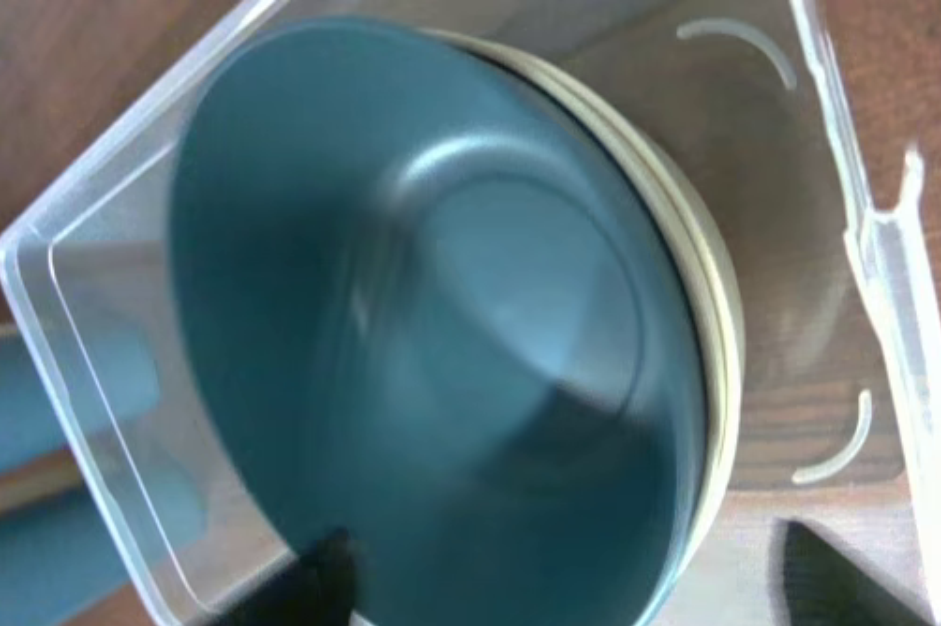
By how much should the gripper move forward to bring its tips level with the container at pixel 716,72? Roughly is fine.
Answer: 12 centimeters
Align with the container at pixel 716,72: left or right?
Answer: right
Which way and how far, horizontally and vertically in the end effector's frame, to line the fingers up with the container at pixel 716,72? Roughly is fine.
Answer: 5 centimeters right and 7 centimeters up
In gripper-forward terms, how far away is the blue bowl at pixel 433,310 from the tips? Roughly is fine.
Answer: 13 centimeters
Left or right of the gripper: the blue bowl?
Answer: left
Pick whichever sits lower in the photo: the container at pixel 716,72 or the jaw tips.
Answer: the jaw tips
